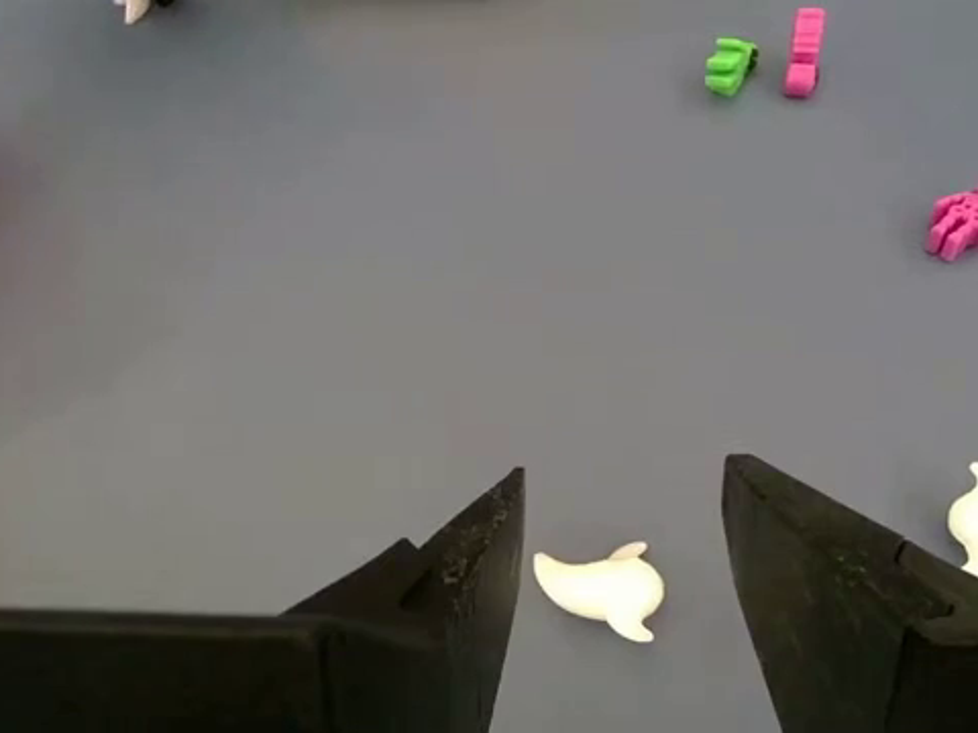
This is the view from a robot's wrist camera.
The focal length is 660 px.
The gap from the gripper tips to the white ghost is around 49 millimeters.
